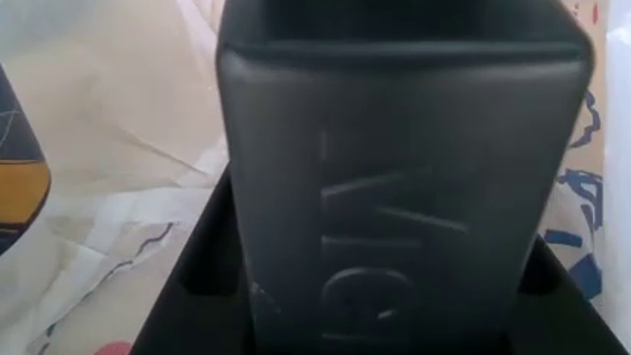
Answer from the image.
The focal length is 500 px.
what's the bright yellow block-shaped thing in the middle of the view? the block-shaped thing in the middle is actually black or dark grey, not bright yellow.
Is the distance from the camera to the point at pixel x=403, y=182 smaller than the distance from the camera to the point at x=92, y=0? yes
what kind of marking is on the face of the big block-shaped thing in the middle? raised or engraved lettering
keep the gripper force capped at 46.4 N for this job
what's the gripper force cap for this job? 46.4 N
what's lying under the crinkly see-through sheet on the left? a pale surface with dark blue and reddish printed marks is under the sheet.
